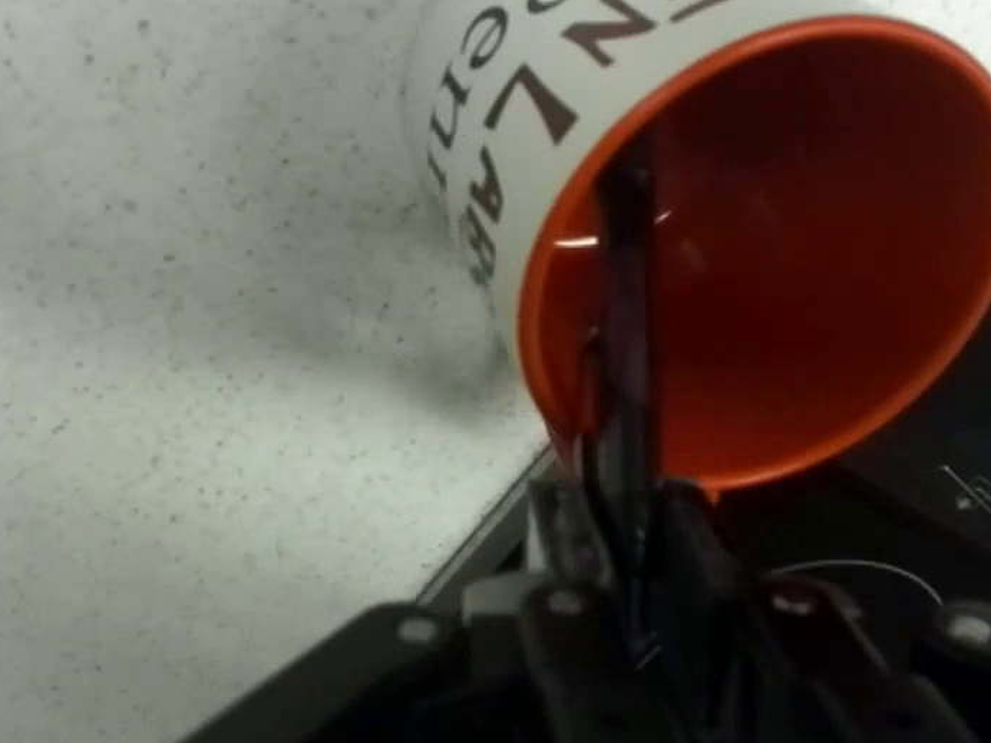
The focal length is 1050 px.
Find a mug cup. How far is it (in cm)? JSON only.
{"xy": [617, 32], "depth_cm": 15.8}
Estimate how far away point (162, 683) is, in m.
0.326
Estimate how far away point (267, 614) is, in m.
0.318
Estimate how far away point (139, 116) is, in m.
0.227
